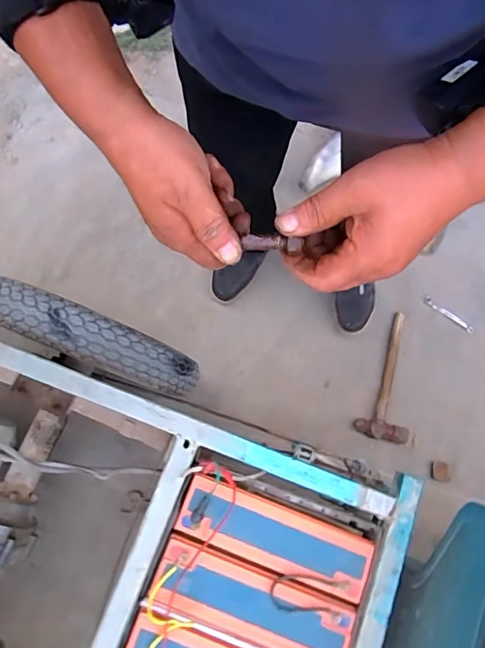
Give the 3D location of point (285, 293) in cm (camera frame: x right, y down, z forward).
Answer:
(11.4, -8.2, 118.5)

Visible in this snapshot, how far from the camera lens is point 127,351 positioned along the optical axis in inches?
29.13

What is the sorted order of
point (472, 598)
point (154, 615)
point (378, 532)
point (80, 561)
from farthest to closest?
point (80, 561), point (378, 532), point (154, 615), point (472, 598)

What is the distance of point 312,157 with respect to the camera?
3.692 feet

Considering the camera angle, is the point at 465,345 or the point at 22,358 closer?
the point at 22,358

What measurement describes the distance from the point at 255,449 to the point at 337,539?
173 millimetres

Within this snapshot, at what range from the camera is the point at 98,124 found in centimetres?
29.5

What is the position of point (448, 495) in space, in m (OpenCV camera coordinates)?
(0.471, 0.385, 1.059)

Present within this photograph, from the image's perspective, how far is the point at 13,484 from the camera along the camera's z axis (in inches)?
34.07

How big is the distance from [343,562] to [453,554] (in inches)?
5.61

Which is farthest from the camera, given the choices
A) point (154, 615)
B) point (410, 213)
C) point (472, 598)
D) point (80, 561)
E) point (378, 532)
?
point (80, 561)

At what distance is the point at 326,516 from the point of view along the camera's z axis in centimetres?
69.2

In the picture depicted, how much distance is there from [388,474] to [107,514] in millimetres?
646

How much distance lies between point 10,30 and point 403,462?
107.0 centimetres

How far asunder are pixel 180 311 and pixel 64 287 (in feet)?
1.007

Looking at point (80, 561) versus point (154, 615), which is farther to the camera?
point (80, 561)

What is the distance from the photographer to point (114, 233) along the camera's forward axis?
1.219m

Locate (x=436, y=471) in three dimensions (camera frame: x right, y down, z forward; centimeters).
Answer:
(45.1, 33.5, 107.3)

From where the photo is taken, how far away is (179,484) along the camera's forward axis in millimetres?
641

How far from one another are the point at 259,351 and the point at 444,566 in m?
0.637

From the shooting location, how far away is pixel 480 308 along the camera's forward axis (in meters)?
1.141

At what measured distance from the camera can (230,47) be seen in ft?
1.485

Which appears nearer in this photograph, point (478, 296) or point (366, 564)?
point (366, 564)
